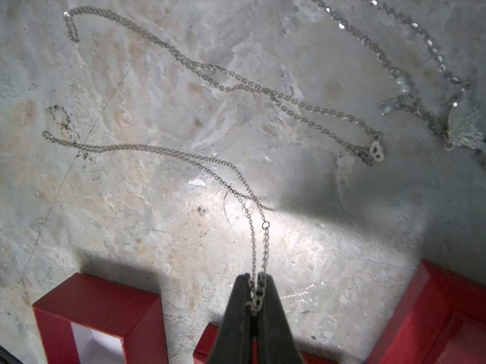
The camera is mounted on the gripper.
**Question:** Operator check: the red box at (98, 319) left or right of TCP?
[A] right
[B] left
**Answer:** B

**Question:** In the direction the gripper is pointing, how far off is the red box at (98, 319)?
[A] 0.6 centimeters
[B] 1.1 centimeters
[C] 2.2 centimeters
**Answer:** C

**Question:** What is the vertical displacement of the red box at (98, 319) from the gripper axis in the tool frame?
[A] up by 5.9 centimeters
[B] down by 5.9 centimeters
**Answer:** B

